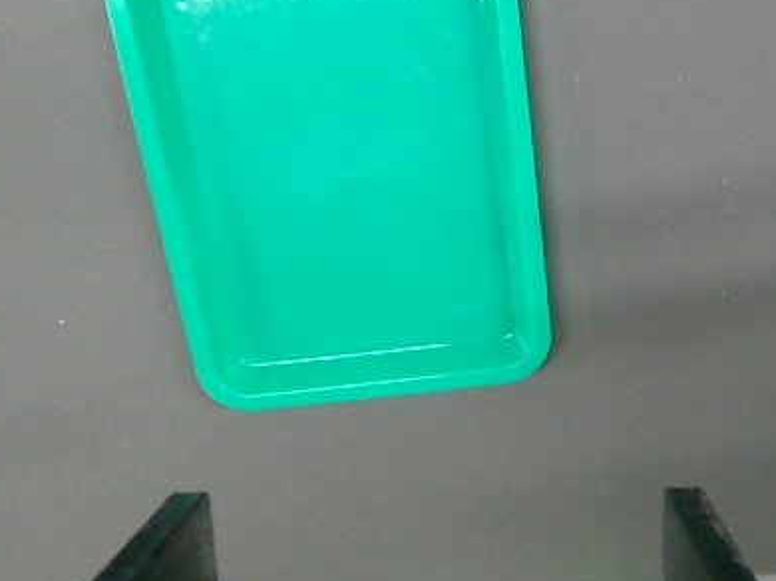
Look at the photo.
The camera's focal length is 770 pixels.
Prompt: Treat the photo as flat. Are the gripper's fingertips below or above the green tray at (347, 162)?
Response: below

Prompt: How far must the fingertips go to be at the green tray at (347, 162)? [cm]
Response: 41.6 centimetres

